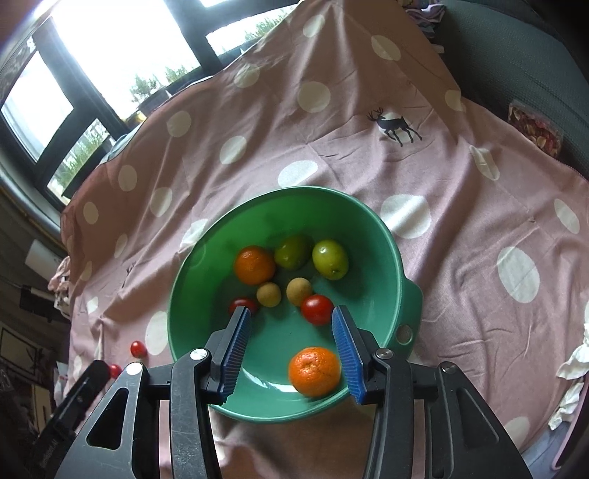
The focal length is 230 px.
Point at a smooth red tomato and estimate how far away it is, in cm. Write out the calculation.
Location: (317, 306)
Endpoints: (312, 324), (320, 295)
Apparent size = √((320 − 312)² + (324 − 295)²) = 30 px
Actual size ≈ 2.8 cm
Distance = focal length × actual size / apparent size = 230 × 2.8 / 30 = 21.5 cm
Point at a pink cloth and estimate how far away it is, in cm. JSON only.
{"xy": [485, 218], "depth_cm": 20.4}
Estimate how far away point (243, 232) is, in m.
0.250
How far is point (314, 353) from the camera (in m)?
0.168
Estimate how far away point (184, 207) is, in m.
0.412
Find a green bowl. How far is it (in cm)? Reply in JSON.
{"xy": [383, 301], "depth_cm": 17.5}
